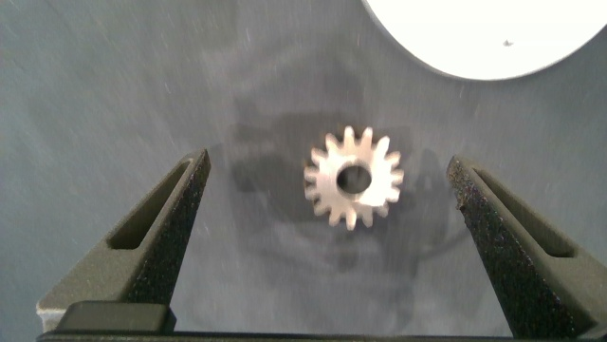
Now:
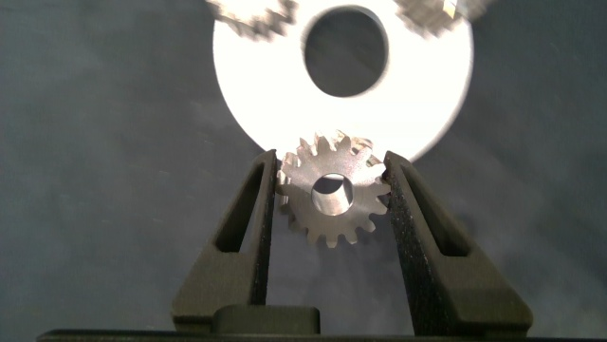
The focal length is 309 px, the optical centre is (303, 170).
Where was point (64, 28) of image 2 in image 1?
out of view
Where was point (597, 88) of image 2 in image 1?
out of view
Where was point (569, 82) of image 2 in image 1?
out of view
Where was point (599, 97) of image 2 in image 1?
out of view
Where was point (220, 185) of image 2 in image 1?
[315, 63]
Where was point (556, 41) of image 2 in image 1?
out of view
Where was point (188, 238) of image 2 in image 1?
[265, 125]
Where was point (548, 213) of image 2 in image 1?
out of view
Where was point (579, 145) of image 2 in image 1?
out of view
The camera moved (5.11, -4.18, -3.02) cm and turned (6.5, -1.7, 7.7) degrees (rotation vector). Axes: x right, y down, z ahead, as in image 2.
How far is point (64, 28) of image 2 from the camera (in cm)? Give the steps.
In image 1: out of view, so can't triangulate
Depth ≈ 16.2 cm
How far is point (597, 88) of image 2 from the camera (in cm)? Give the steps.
In image 1: out of view, so can't triangulate
Depth ≈ 18.3 cm
